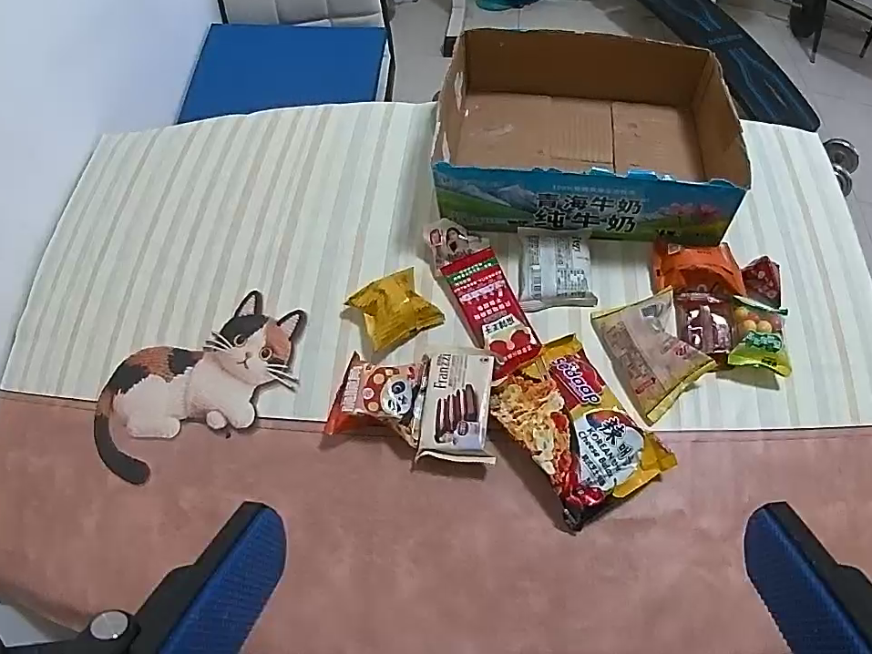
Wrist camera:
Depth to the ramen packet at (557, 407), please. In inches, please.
It's roughly 19.2 inches from the lens.
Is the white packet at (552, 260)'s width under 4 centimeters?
No
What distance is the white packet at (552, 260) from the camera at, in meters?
About 0.565 meters from the camera.
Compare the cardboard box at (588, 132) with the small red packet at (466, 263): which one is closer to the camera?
the small red packet
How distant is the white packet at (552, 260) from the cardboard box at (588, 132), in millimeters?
It comes to 212 millimeters.
